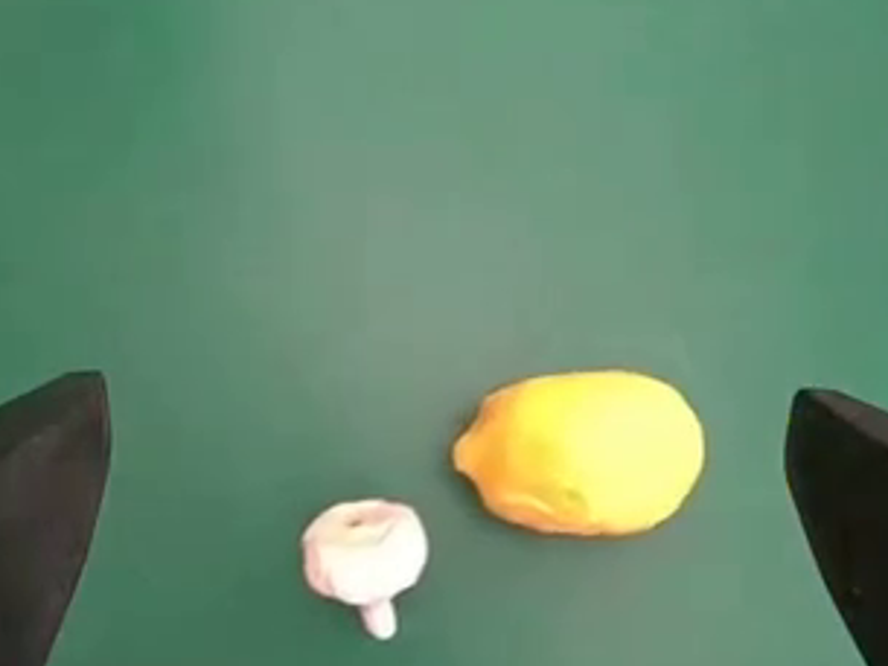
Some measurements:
I need the width of the small garlic bulb at (362, 539).
[A] 0.018 m [B] 0.125 m [C] 0.035 m [D] 0.066 m
C

Would you mind estimating how wide the lemon at (577, 452) is?
[A] 0.087 m [B] 0.173 m [C] 0.043 m
C

So how long's the lemon at (577, 452)?
[A] 0.044 m [B] 0.111 m [C] 0.177 m [D] 0.070 m
D

